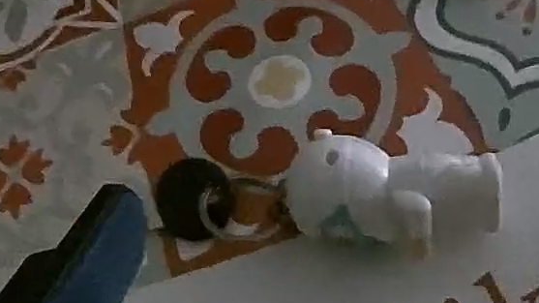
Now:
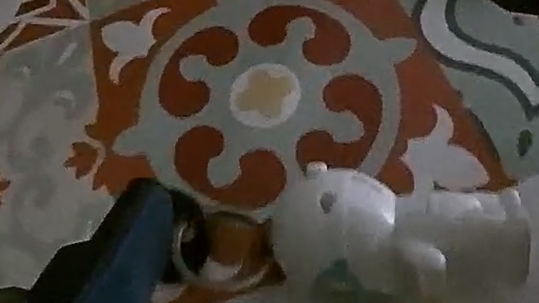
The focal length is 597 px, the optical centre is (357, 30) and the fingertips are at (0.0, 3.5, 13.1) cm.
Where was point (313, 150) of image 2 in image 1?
[320, 125]
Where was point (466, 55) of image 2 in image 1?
[454, 46]
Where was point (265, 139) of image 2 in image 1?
[279, 119]
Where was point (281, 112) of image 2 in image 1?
[293, 96]
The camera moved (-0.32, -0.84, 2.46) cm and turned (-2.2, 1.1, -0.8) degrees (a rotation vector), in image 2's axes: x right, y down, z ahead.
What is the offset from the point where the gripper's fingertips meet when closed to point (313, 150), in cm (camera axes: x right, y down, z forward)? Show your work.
Match in image 1: (320, 125)
Lens distortion: small
With the camera's turn undone = (320, 125) rotated by (2.2, -1.1, 0.8) degrees = (308, 101)
Disparity in y = 101 - 150 = -49 px
Pixels from centre = 101 - 30 = 71 px
Depth = (focal length * move down - pixels from centre * move ahead) / disparity = (597 * (-0.84) - 71 * 2.46) / (-49) = (-501.48 - 174.66) / (-49) = -676.14 / (-49) = 13.8 cm
Right of the camera = (x - centre x) * depth / focal length = (313 - 357) * 13.8 / 597 = -1.0 cm
Down from the camera = (y - centre y) * depth / focal length = (150 - 30) * 13.8 / 597 = 2.8 cm
Offset = (right, down, depth) - fingertips = (-1.0, 2.8, 13.8) - (0.0, 3.5, 13.1) = (-1.0, -0.7, 0.7) cm
Between the fingers? maybe
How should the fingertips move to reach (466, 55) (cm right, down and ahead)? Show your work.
Match in image 1: (454, 46)
Lens distortion: small
With the camera's turn undone = (454, 46) rotated by (2.2, -1.1, 0.8) degrees = (442, 24)
Disparity in y = 24 - 55 = -31 px
Pixels from centre = 24 - 30 = -6 px
Depth = (focal length * move down - pixels from centre * move ahead) / disparity = (597 * (-0.84) - (-6) * 2.46) / (-31) = (-501.48 - (-14.76)) / (-31) = -486.72 / (-31) = 15.7 cm
Right of the camera = (x - centre x) * depth / focal length = (466 - 357) * 15.7 / 597 = 2.9 cm
Down from the camera = (y - centre y) * depth / focal length = (55 - 30) * 15.7 / 597 = 0.7 cm
Offset = (right, down, depth) - fingertips = (2.9, 0.7, 15.7) - (0.0, 3.5, 13.1) = (2.9, -2.8, 2.6) cm
Between the fingers? no
